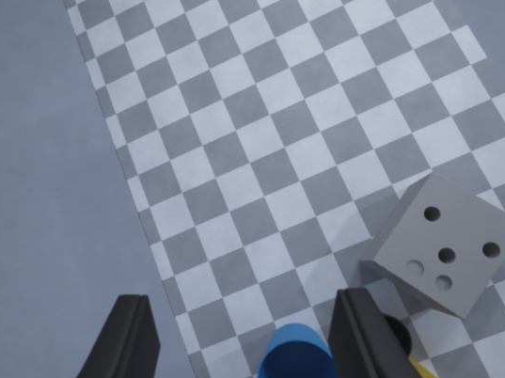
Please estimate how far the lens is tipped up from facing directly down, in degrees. 14 degrees
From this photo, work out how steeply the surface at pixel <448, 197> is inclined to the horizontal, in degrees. 0 degrees
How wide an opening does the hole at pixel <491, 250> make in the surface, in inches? 0.7 inches
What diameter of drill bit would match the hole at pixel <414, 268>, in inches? 0.8 inches
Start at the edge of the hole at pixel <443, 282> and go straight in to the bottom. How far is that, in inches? 0.2 inches
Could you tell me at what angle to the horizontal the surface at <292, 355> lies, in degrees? 0 degrees
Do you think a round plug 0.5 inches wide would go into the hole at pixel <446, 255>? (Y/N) Y
